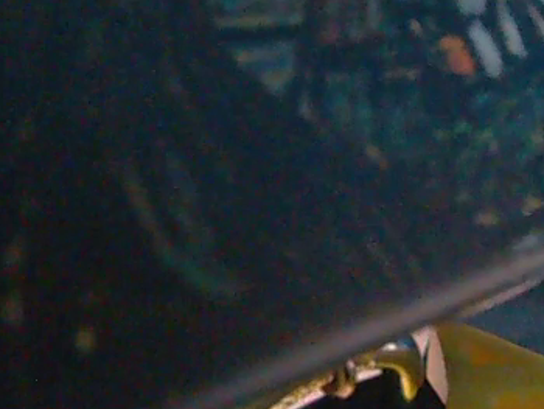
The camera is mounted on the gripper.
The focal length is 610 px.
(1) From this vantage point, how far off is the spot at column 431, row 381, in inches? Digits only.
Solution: 2.8
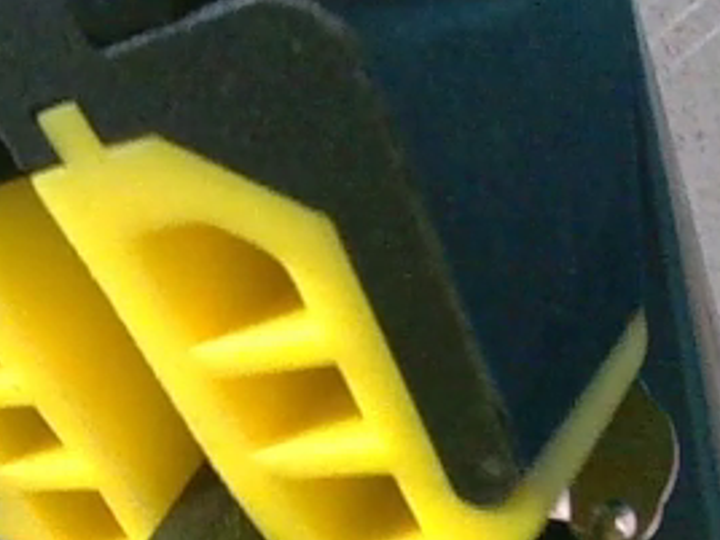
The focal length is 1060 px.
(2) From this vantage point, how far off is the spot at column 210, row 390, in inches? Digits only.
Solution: 2.9
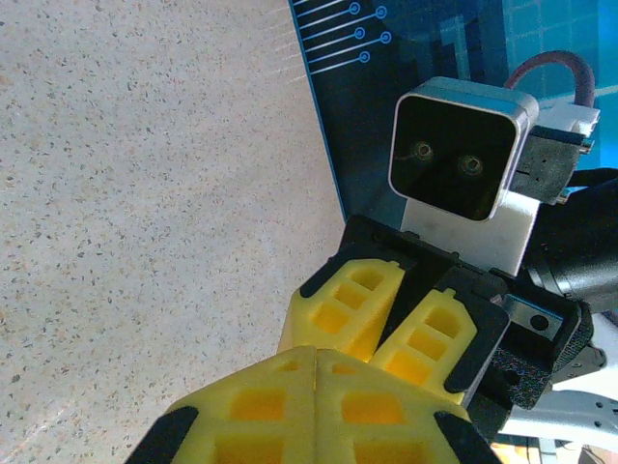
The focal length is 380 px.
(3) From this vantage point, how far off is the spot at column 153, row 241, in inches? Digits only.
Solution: 10.9
